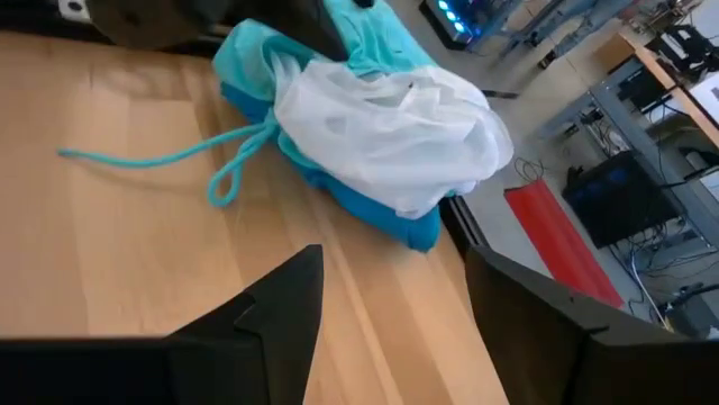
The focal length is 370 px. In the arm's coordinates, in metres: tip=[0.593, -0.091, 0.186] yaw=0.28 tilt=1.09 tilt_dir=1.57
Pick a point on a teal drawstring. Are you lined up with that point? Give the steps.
Teal drawstring: at (156, 162)
Where the gripper would land if lowered straight down: (242, 384)
Error right in the image ≈ -0.097 m
Error up in the image ≈ 0.142 m
Image right, in the arm's axes = (cos(yaw), sin(yaw)) = (cos(0.28), sin(0.28)) = (0.961, 0.276)
Image up, in the arm's axes = (-sin(yaw), cos(yaw)) = (-0.276, 0.961)
Move = error right * image right + error up * image up = -0.097 * (0.961, 0.276) + 0.142 * (-0.276, 0.961) = (-0.132, 0.110) m
New position = tip + move = (0.593, -0.091) + (-0.132, 0.110) = (0.461, 0.019) m
Distance to move = sqrt((-0.132)^2 + 0.110^2) = 0.172 m
Lined up (within 0.02 m)? 0.172 >= 0.02, so no
